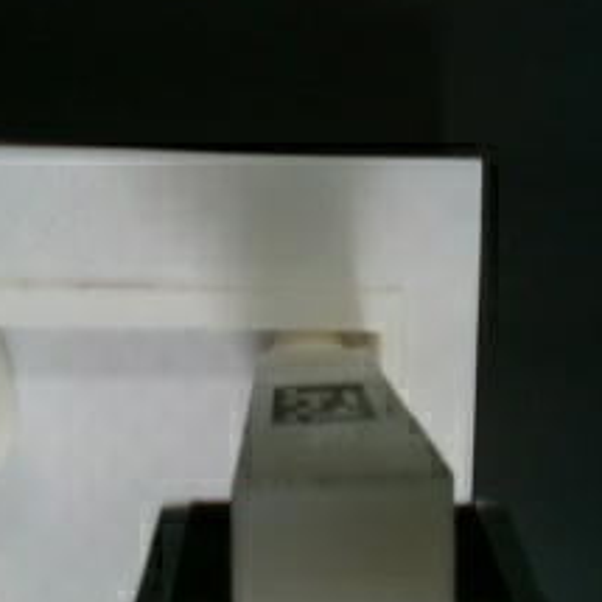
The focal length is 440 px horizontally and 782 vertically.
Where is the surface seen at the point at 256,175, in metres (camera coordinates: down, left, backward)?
(-0.019, 0.012, -0.117)

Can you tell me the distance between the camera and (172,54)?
13.9 cm

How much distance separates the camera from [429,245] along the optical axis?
120 mm

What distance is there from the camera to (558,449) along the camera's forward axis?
6.16 inches

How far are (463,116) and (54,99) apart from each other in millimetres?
131

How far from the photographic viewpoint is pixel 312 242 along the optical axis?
119mm

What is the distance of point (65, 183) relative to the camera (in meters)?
0.116

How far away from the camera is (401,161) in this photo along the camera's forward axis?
0.118 m

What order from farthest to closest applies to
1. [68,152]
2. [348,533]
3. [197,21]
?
[197,21] > [68,152] > [348,533]

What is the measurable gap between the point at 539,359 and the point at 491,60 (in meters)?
0.060

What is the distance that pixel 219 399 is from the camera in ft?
0.491

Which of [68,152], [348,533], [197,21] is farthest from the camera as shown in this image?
[197,21]

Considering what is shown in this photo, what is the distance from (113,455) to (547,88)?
0.522 feet

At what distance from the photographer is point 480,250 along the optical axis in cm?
12.1

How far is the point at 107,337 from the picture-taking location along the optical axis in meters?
0.146

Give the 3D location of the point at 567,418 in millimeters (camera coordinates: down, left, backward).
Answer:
(23, -93, -155)

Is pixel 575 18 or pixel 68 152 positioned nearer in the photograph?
pixel 68 152

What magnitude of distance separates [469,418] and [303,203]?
58 mm

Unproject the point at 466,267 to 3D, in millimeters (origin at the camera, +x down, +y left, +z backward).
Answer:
(-5, -45, -121)

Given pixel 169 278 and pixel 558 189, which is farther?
pixel 558 189

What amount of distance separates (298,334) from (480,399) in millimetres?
70

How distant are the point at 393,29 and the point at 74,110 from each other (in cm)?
10.2

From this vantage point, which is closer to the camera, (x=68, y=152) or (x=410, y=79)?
(x=68, y=152)
